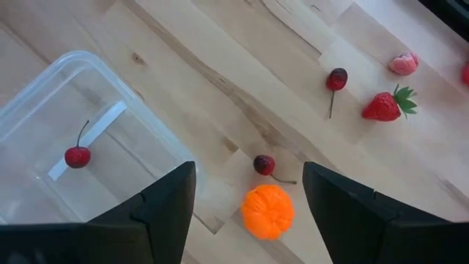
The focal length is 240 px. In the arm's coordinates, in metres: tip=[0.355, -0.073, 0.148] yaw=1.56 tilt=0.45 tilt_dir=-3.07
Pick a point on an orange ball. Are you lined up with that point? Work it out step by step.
Orange ball: pixel (267, 211)
Going straight down, the gripper lands at: (249, 161)
Offset right in the image: about 0.017 m
Offset up in the image: about -0.046 m
Image right, in the arm's axes = (cos(yaw), sin(yaw)) = (cos(1.56), sin(1.56)) = (0.011, 1.000)
Image up, in the arm's axes = (-sin(yaw), cos(yaw)) = (-1.000, 0.011)
Move = offset right * image right + offset up * image up = 0.017 * (0.011, 1.000) + (-0.046) * (-1.000, 0.011) = (0.046, 0.016) m
Goal = tip + move = (0.355, -0.073) + (0.046, 0.016) = (0.401, -0.057) m
Distance to move = sqrt(0.046^2 + 0.016^2) = 0.049 m
Lined up (within 0.02 m)? 0.049 >= 0.02, so no
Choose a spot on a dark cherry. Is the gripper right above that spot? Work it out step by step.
Dark cherry: pixel (264, 165)
Going straight down, the gripper lands at: (249, 161)
Offset right in the image: about 0.016 m
Offset up in the image: about -0.003 m
Image right, in the arm's axes = (cos(yaw), sin(yaw)) = (cos(1.56), sin(1.56)) = (0.011, 1.000)
Image up, in the arm's axes = (-sin(yaw), cos(yaw)) = (-1.000, 0.011)
Move = offset right * image right + offset up * image up = 0.016 * (0.011, 1.000) + (-0.003) * (-1.000, 0.011) = (0.003, 0.016) m
Goal = tip + move = (0.355, -0.073) + (0.003, 0.016) = (0.358, -0.057) m
Distance to move = sqrt(0.003^2 + 0.016^2) = 0.016 m
Lined up (within 0.02 m)? 0.016 < 0.02, so yes
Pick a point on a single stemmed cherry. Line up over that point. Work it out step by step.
Single stemmed cherry: pixel (77, 155)
Going straight down, the gripper lands at: (249, 161)
Offset right in the image: about -0.175 m
Offset up in the image: about 0.005 m
Image right, in the arm's axes = (cos(yaw), sin(yaw)) = (cos(1.56), sin(1.56)) = (0.011, 1.000)
Image up, in the arm's axes = (-sin(yaw), cos(yaw)) = (-1.000, 0.011)
Move = offset right * image right + offset up * image up = -0.175 * (0.011, 1.000) + 0.005 * (-1.000, 0.011) = (-0.007, -0.175) m
Goal = tip + move = (0.355, -0.073) + (-0.007, -0.175) = (0.348, -0.248) m
Distance to move = sqrt((-0.007)^2 + (-0.175)^2) = 0.175 m
Lined up already (within 0.02 m)? 0.175 >= 0.02, so no
